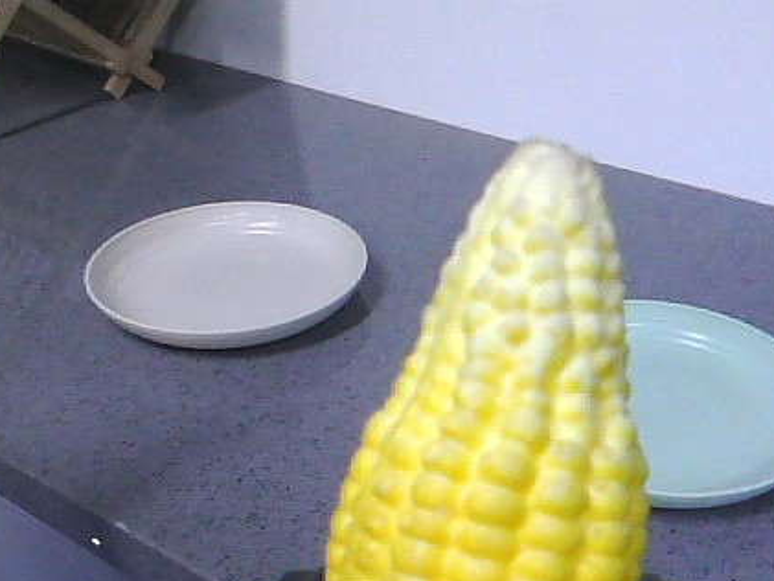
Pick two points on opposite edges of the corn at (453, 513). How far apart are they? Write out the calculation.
Actual size ≈ 3.7 cm
Endpoints: (341, 504), (645, 531)
Size in the image = sqrt((645 - 341)^2 + (531 - 504)^2) = 305 px
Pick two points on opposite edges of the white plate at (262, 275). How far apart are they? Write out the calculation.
Actual size ≈ 20.4 cm
Endpoints: (85, 275), (361, 275)
Size in the image = 361 - 85 = 276 px
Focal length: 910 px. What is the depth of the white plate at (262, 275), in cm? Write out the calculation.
Distance from the camera = focal length * actual size / size in the image = 910 * 20.4 / 276 = 67.3 cm
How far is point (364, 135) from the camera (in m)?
0.957
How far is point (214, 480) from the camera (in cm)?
54.2
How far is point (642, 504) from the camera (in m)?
0.109
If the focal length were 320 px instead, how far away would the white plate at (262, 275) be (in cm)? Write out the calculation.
Distance from the camera = focal length * actual size / size in the image = 320 * 20.4 / 276 = 23.7 cm
